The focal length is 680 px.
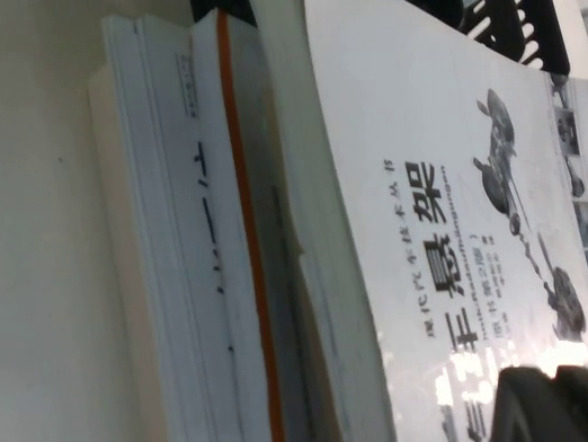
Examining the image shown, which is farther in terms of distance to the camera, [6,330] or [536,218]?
[536,218]

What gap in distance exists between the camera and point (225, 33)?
26.6 centimetres

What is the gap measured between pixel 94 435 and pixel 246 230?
0.094m

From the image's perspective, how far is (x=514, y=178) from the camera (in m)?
0.322

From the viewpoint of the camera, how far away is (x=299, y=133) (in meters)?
0.222

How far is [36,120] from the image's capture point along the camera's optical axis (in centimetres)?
27.1

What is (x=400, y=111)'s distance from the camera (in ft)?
0.839

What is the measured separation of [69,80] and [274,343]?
142mm

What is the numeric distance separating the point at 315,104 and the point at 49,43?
0.134 metres

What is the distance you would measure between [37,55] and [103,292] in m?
0.101

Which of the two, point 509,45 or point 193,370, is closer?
point 193,370

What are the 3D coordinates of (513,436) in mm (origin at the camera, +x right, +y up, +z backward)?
(33, -32, -102)

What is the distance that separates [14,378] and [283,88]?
0.445 ft

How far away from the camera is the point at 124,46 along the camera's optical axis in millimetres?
250

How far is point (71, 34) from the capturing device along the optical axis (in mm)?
297

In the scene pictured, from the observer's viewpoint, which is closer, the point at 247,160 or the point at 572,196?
the point at 247,160

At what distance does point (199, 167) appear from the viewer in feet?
0.848

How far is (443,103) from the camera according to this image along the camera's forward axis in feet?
0.935

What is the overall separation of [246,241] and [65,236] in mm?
73

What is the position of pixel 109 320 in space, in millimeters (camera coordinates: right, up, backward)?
(-73, -40, -269)

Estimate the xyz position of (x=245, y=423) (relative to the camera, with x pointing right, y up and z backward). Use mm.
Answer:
(-18, -73, -243)
